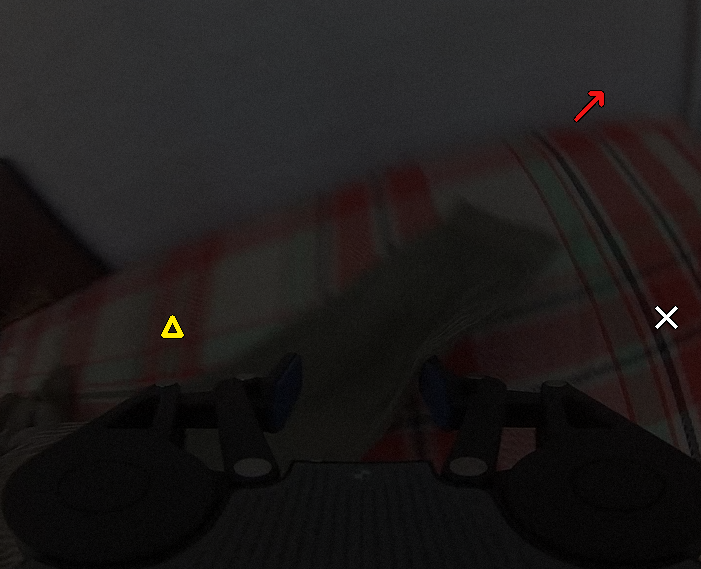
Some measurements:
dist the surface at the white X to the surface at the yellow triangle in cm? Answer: 39.3 cm.
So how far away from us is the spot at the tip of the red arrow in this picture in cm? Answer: 28.7 cm.
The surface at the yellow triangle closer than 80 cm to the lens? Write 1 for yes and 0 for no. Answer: 1
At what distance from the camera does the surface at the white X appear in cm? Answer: 15.9 cm.
